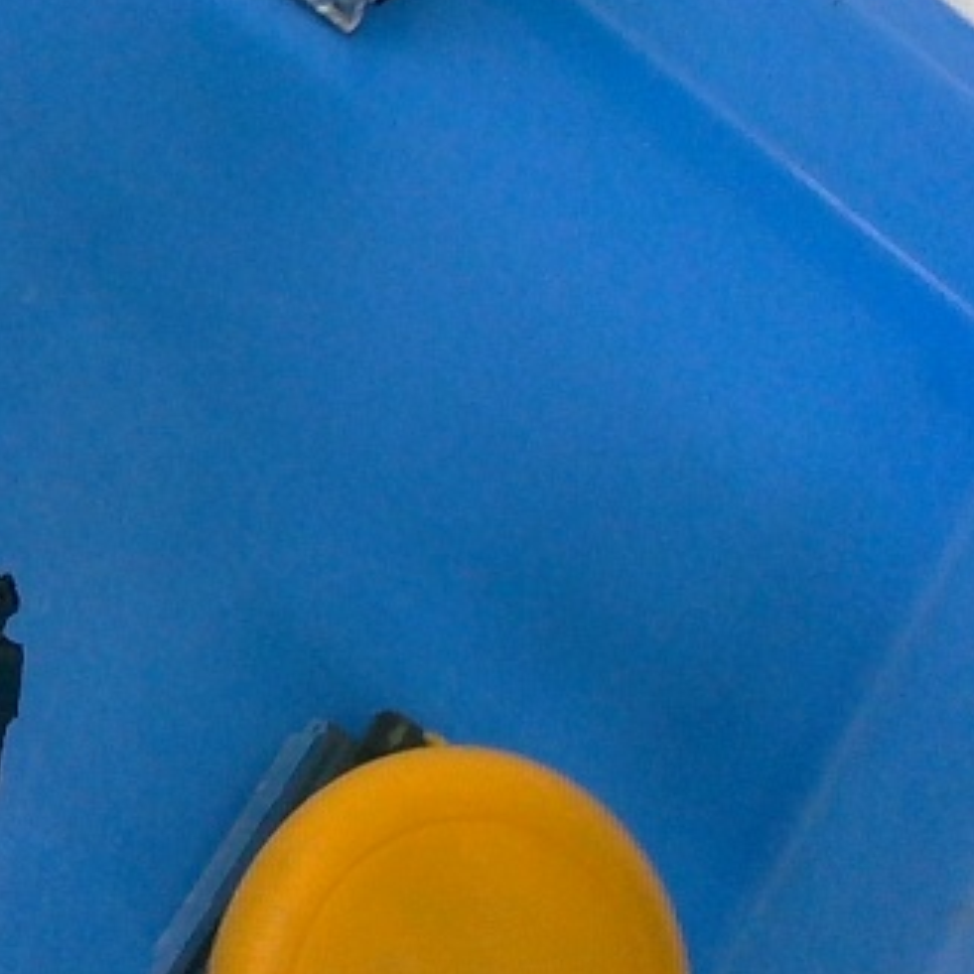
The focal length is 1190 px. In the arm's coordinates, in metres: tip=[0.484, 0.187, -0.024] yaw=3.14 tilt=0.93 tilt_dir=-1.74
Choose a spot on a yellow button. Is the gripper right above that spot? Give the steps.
Yellow button: pixel (451, 912)
Going straight down, the gripper lands at: (358, 714)
Offset right in the image: about -0.005 m (measured parallel to the ground, though from here the point appears right of the landing spot)
Offset up in the image: about -0.022 m
Image right, in the arm's axes = (cos(yaw), sin(yaw)) = (cos(3.14), sin(3.14)) = (-1.000, 0.002)
Image up, in the arm's axes = (-sin(yaw), cos(yaw)) = (-0.002, -1.000)
Move = offset right * image right + offset up * image up = -0.005 * (-1.000, 0.002) + (-0.022) * (-0.002, -1.000) = (0.005, 0.022) m
Goal = tip + move = (0.484, 0.187) + (0.005, 0.022) = (0.489, 0.209) m
Length of the move = sqrt(0.005^2 + 0.022^2) = 0.023 m
Lined up (within 0.02 m)? 0.023 >= 0.02, so no
